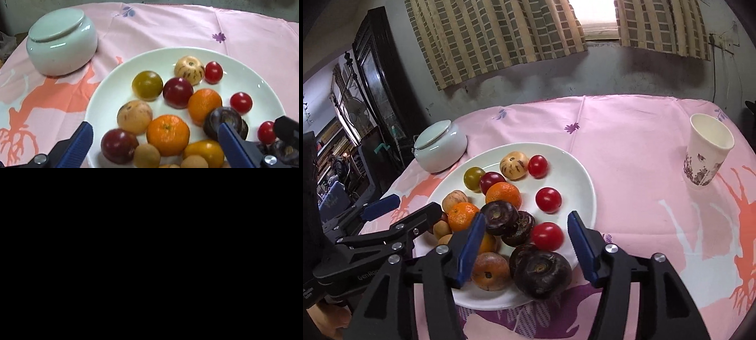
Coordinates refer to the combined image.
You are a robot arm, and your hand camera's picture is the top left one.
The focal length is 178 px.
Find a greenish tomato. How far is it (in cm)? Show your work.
Position in the image: (147, 85)
Edges: (135, 76), (159, 94)
Span in the image = √((159 - 135)² + (94 - 76)²) = 30 px
Physical span ≈ 3.9 cm
Depth = focal length · physical span / span in the image = 178 · 3.9 / 30 = 23.1 cm
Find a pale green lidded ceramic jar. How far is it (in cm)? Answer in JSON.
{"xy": [61, 44], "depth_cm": 24.7}
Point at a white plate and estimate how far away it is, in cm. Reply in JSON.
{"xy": [108, 93], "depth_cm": 22.9}
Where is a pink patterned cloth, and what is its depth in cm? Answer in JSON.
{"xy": [241, 35], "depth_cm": 35.7}
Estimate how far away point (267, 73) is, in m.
0.280
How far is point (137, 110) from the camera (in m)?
0.188
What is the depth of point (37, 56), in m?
0.244
